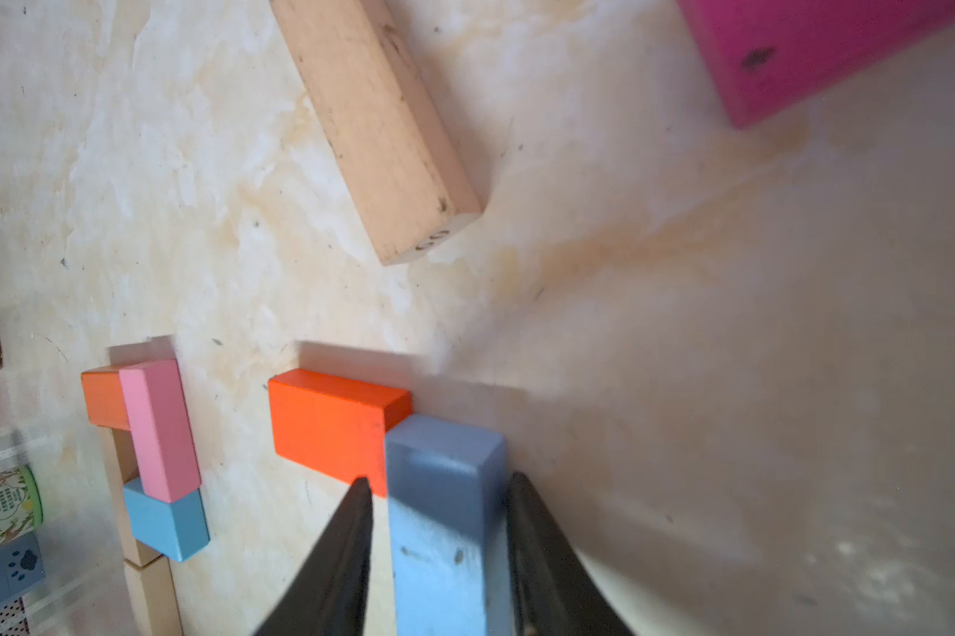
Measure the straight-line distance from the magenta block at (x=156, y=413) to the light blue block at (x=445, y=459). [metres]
0.159 m.
